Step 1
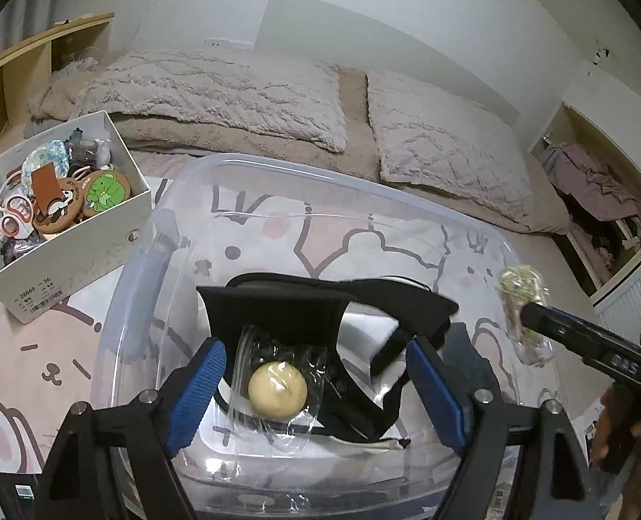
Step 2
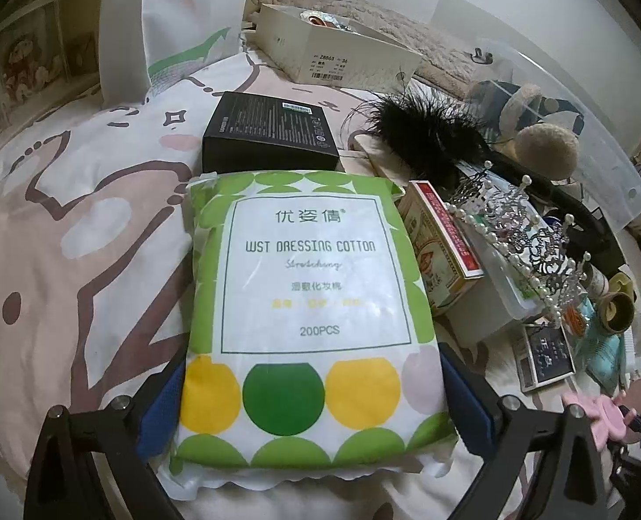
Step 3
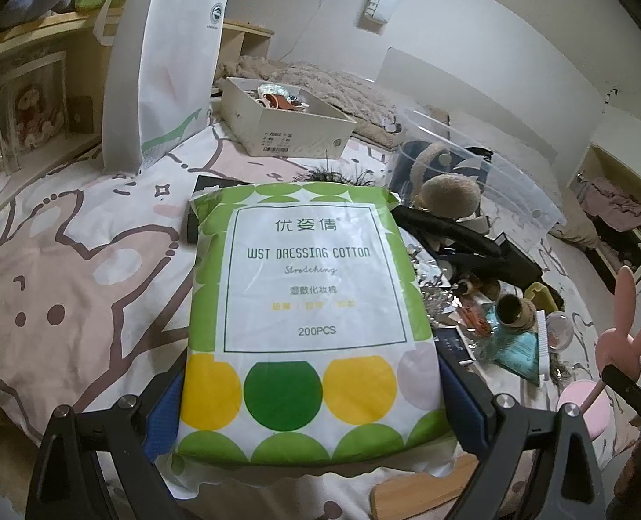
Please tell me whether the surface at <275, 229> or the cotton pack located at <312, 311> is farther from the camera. The surface at <275, 229>.
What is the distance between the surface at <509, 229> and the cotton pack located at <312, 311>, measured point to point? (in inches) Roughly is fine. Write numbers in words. Nineteen inches.
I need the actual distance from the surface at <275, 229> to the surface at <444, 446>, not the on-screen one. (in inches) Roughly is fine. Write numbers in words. Five inches.
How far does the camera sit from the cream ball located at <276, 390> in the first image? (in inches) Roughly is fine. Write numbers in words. Nine inches.
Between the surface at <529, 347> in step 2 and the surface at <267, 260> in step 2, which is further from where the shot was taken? The surface at <529, 347> in step 2.
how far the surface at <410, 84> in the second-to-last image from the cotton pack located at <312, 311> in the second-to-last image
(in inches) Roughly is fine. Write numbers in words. Twenty-six inches.
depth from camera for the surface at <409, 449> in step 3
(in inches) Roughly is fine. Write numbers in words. Three inches.
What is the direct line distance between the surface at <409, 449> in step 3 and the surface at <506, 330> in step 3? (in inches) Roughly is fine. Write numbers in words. Fourteen inches.
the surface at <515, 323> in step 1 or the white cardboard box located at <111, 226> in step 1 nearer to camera The surface at <515, 323> in step 1.
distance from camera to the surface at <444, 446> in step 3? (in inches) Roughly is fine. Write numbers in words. Three inches.
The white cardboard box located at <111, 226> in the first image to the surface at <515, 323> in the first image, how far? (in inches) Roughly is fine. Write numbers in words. Seventeen inches.
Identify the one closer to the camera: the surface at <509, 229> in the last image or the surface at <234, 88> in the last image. The surface at <509, 229> in the last image.
